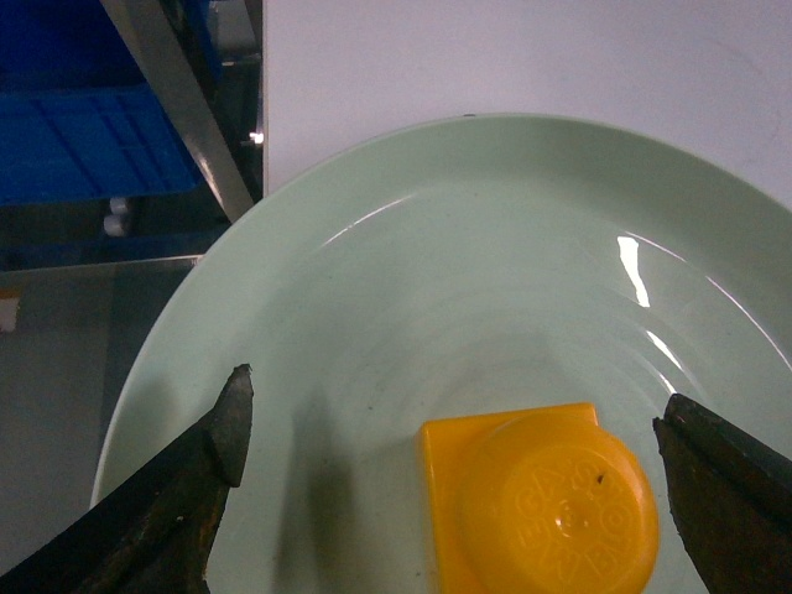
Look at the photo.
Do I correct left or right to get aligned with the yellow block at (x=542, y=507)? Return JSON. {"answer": "right"}
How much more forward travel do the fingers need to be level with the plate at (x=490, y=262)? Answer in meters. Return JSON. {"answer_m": 0.054}
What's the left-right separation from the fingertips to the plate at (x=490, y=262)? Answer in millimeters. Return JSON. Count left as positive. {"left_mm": -15}
